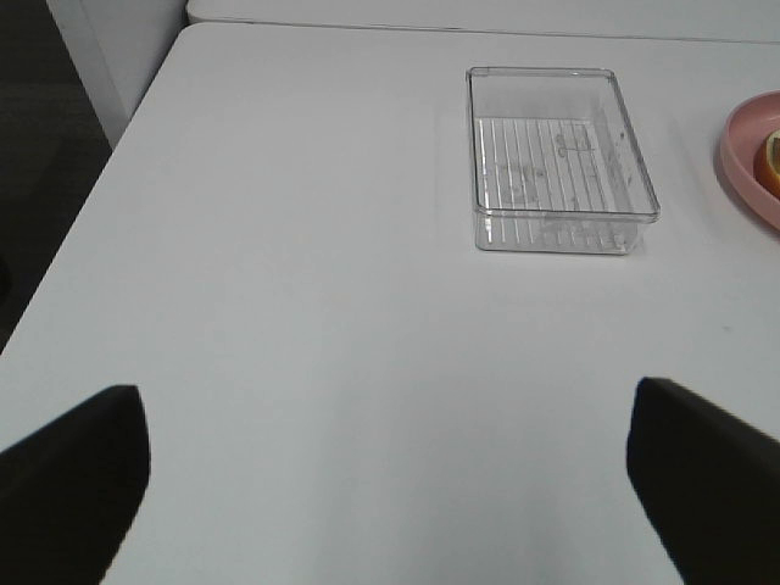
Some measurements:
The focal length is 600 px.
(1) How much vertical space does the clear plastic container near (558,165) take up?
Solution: 4.4 centimeters
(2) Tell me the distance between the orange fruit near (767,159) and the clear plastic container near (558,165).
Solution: 17.1 centimeters
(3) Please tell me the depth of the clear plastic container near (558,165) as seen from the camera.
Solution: 54.3 centimeters
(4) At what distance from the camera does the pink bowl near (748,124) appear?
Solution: 55.9 centimeters
